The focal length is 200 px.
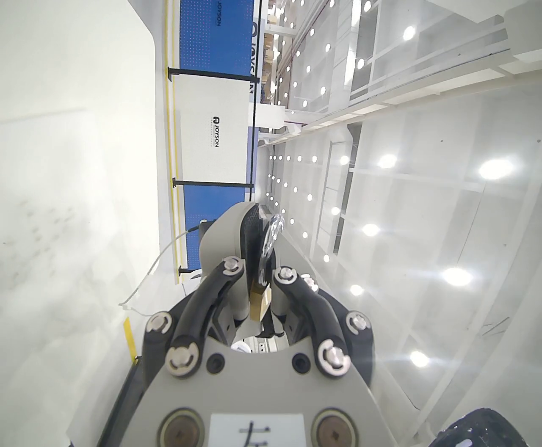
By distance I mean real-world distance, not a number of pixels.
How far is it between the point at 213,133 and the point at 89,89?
8.912 feet

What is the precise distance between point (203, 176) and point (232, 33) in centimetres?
179.3

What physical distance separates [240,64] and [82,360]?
310.5 cm

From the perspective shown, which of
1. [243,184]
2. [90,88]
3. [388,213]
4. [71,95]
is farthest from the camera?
[388,213]

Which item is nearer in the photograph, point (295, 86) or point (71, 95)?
point (71, 95)

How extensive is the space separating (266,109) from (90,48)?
626.9 cm

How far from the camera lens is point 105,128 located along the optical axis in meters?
0.295

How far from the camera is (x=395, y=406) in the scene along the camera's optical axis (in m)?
4.394

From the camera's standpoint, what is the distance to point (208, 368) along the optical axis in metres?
0.060

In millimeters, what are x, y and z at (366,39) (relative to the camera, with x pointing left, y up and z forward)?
(-2357, 4234, 4355)

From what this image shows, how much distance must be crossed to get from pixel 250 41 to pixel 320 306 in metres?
3.239

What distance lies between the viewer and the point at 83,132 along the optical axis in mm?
247

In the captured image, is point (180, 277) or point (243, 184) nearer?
point (243, 184)

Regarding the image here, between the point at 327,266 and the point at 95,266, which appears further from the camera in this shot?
the point at 327,266

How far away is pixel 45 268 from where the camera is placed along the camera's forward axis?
0.203m

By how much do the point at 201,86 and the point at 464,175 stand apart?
172.65 inches

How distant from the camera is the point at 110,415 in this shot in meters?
1.361

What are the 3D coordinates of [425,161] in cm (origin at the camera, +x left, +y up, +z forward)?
(-314.2, 120.1, 377.8)

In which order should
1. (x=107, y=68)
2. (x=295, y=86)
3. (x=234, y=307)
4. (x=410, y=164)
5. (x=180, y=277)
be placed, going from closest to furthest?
(x=234, y=307) < (x=107, y=68) < (x=180, y=277) < (x=410, y=164) < (x=295, y=86)

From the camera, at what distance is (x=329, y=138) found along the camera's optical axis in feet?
19.578

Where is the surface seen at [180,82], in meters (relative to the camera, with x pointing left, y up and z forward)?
(1.054, 1.784, 2.487)

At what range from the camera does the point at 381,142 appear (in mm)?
4565

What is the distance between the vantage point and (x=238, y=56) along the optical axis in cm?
242.8
